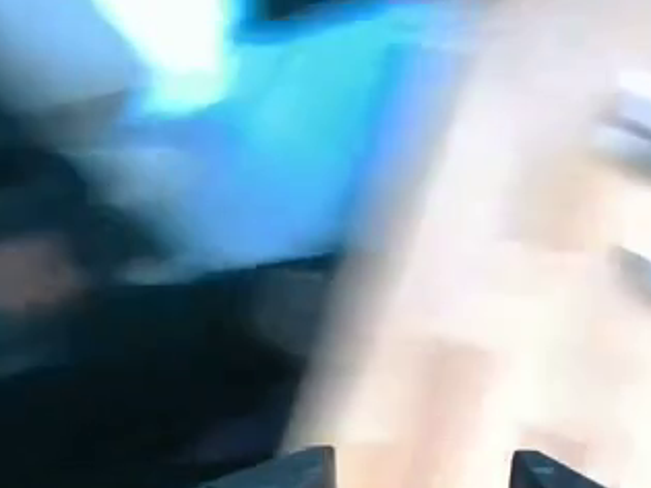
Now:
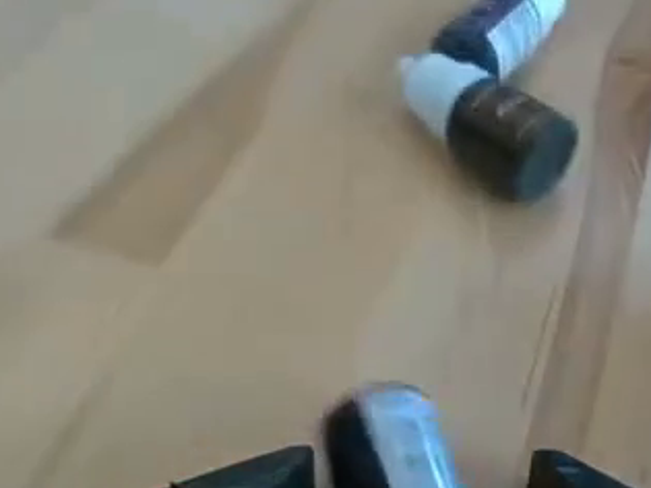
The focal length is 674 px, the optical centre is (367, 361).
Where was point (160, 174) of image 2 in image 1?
[576, 213]
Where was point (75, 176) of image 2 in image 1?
[542, 223]
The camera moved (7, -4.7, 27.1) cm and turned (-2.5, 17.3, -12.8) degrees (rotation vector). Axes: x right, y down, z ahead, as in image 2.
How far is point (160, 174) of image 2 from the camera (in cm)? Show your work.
Match in image 1: (576, 213)
Lens distortion: small
Corrected for the turn = (576, 213) rotated by (2.5, -17.3, 12.8) degrees = (398, 216)
Shift in x = 398 - 160 = 238 px
Pixels from centre = 398 - 367 = 31 px
Depth = (focal length * move right - pixels from centre * move ahead) / shift = (674 * 7 - 31 * 27.1) / 238 = (4718 - 840.1) / 238 = 3877.9 / 238 = 16.3 cm
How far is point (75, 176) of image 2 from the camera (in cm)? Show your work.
Match in image 1: (542, 223)
Lens distortion: small
Corrected for the turn = (542, 223) rotated by (2.5, -17.3, 12.8) degrees = (365, 217)
Shift in x = 365 - 75 = 290 px
Pixels from centre = 365 - 367 = -2 px
Depth = (focal length * move right - pixels from centre * move ahead) / shift = (674 * 7 - (-2) * 27.1) / 290 = (4718 - (-54.2)) / 290 = 4772.2 / 290 = 16.5 cm
